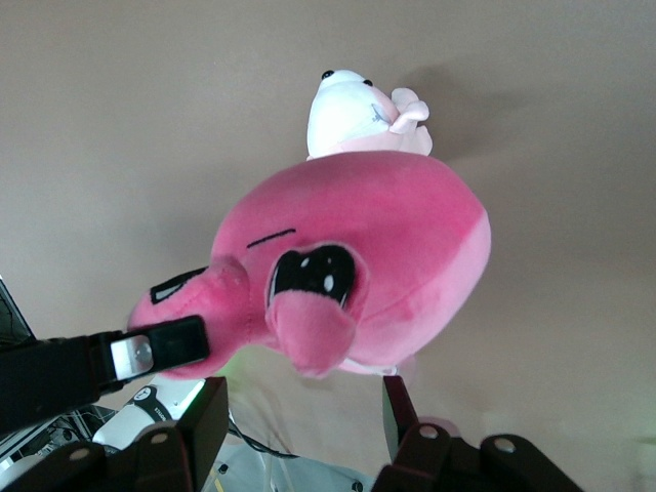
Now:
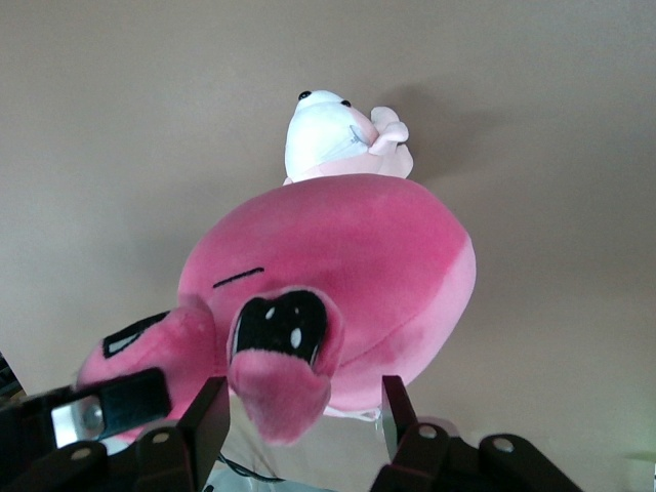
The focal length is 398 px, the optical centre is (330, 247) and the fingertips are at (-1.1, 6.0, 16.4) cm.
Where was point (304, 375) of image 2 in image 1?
[336, 313]
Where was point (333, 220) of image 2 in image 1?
[360, 188]
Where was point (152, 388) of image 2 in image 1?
[193, 332]
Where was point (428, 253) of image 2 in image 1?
[448, 222]
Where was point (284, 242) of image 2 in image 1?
[315, 206]
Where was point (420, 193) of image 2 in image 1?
[441, 168]
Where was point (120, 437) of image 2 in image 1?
[165, 373]
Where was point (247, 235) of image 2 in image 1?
[280, 200]
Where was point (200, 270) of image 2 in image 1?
[234, 232]
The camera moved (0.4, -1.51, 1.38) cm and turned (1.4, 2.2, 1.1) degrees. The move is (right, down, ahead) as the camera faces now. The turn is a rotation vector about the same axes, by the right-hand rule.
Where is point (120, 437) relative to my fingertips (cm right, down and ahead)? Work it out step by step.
In image 1: (165, 373)
Lens distortion: small
Corrected for the turn = (165, 373) rotated by (-1.4, -2.2, -1.1) degrees = (148, 389)
Shift in y = 389 - 437 = -48 px
Pixels from centre = 389 - 247 = 142 px
Depth = (focal length * move down - pixels from centre * move ahead) / shift = (398 * (-1.51) - 142 * 1.38) / (-48) = (-600.98 - 195.96) / (-48) = -796.94 / (-48) = 16.6 cm
Right of the camera: about -8.9 cm
Down from the camera: about 8.0 cm
Offset = (right, down, depth) - fingertips = (-8.9, 8.0, 16.6) - (-1.1, 6.0, 16.4) = (-7.8, 2.0, 0.2) cm
If I closed now, would that point be between the fingertips? no
